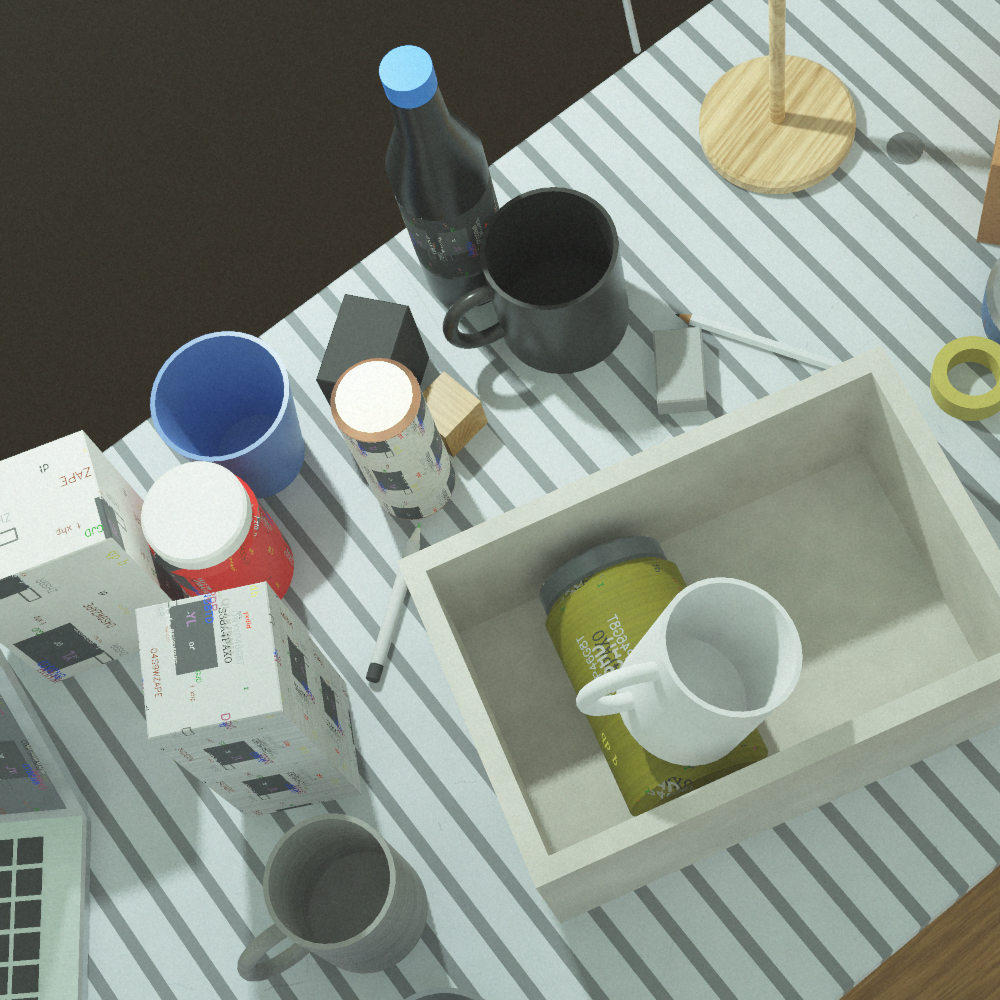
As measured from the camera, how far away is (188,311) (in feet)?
5.82

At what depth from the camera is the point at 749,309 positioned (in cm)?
119.6

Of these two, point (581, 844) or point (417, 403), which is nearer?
point (581, 844)

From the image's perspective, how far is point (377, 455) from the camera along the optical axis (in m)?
1.07

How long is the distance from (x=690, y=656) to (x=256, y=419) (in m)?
0.35

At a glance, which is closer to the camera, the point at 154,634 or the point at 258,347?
the point at 154,634

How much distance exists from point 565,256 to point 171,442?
0.29 meters

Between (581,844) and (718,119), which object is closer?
(581,844)

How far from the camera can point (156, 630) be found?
95.9 cm

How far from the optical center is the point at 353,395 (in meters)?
1.06

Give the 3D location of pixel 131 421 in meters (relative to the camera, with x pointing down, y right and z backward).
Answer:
(-0.079, -0.371, -1.854)

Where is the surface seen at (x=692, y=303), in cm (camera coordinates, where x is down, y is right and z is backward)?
(-12.8, 12.6, -120.3)

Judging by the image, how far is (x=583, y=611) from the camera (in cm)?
104.8

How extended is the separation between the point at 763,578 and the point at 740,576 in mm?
14

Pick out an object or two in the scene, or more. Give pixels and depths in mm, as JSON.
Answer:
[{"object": "box", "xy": [73, 559], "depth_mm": 1021}, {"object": "pen", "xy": [391, 614], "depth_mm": 1143}]

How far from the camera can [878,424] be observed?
107.4cm

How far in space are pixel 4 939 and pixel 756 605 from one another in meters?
0.49

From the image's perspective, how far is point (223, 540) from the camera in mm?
1065
